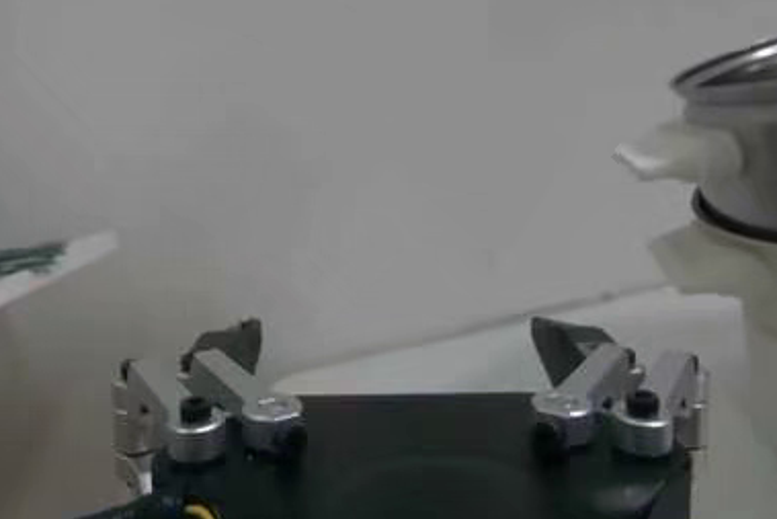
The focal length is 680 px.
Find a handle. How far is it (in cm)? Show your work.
Position in the image: (691, 154)
Endpoints: (620, 147), (741, 157)
Size in pixels = √((741 - 620)² + (157 - 147)²) = 121 px
Real size ≈ 6.1 cm
Distance = focal length · real size / size in pixels = 680 · 6.1 / 121 = 34.3 cm
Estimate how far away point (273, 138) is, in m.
0.719
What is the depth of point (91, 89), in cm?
74.6
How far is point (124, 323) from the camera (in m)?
0.788
